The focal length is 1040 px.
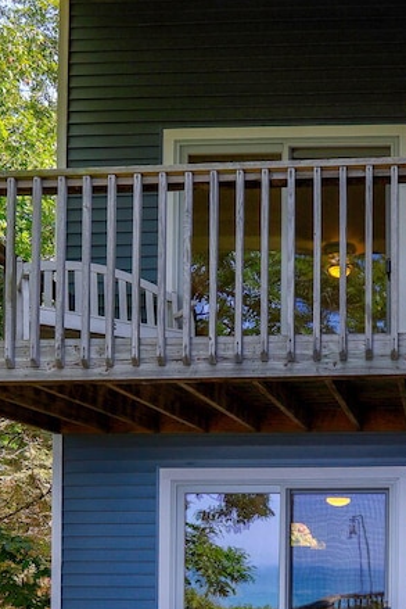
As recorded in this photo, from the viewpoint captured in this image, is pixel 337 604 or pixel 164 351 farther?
pixel 337 604

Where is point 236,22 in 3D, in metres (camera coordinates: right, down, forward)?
(0.23, -1.97, 7.43)

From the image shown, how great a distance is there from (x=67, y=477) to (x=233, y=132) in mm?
2653

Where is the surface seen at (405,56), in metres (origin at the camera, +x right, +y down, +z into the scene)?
(1.37, -1.69, 7.30)

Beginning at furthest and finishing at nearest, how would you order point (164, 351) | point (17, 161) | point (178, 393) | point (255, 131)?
point (17, 161) > point (255, 131) > point (178, 393) > point (164, 351)

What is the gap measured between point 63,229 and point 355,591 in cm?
337

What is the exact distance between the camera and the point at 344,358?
4982mm

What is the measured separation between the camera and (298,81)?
24.1 ft

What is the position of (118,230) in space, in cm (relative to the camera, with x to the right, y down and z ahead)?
(-59, -51, 729)

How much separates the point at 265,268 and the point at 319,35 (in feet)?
9.49

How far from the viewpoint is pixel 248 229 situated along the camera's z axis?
703cm

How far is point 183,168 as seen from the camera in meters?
5.14

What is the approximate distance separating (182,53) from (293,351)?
10.6 ft

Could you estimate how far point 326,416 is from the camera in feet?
22.3

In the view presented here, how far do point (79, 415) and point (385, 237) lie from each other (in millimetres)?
2335

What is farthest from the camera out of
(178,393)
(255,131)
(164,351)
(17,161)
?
(17,161)

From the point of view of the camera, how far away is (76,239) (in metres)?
7.88

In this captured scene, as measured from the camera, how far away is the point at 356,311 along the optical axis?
22.7ft

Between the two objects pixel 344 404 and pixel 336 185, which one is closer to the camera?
pixel 344 404

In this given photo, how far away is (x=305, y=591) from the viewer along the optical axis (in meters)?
6.87

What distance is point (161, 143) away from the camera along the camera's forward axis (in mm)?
7376

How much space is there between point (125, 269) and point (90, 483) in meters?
1.49

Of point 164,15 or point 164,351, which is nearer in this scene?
point 164,351
